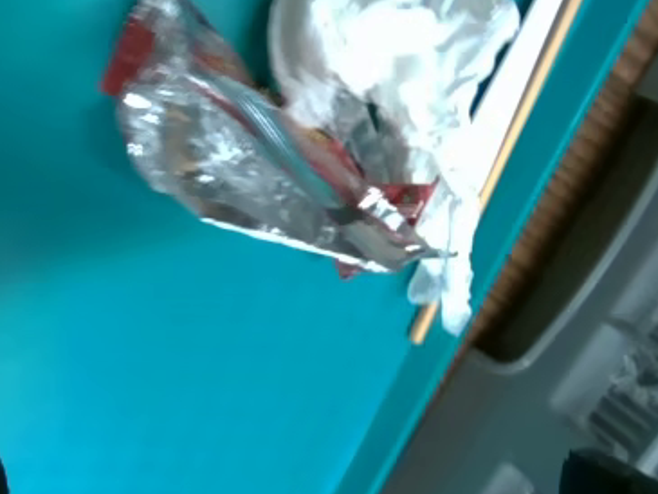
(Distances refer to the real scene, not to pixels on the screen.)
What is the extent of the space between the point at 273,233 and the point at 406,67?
2.66 inches

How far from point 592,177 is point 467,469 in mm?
165

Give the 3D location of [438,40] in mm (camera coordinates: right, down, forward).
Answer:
(35, -66, 192)

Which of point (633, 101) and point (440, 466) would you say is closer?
point (633, 101)

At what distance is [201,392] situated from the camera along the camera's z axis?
0.250m

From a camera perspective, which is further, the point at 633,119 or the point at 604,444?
the point at 633,119

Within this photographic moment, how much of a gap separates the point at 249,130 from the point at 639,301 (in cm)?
20.3

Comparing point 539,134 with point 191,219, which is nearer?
point 191,219

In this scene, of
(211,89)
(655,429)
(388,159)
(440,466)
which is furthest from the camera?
(440,466)

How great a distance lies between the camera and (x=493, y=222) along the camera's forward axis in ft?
0.915

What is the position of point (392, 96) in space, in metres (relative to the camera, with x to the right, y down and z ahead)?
(0.020, -0.048, 0.192)

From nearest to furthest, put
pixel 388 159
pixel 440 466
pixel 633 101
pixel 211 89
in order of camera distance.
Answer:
pixel 211 89
pixel 388 159
pixel 633 101
pixel 440 466

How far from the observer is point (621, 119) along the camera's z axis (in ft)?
0.992

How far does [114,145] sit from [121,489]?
0.513ft

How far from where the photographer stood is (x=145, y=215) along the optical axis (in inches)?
8.19

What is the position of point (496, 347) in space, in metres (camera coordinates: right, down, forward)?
(0.090, 0.055, 0.325)

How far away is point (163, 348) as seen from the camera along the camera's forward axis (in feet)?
0.765

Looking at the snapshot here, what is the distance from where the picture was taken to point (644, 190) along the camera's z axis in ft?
0.933

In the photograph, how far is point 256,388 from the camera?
264mm

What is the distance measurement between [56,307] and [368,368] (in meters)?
0.150

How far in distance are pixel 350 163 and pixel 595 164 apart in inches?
6.72

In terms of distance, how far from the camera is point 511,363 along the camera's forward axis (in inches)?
12.21

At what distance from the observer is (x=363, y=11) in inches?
6.98
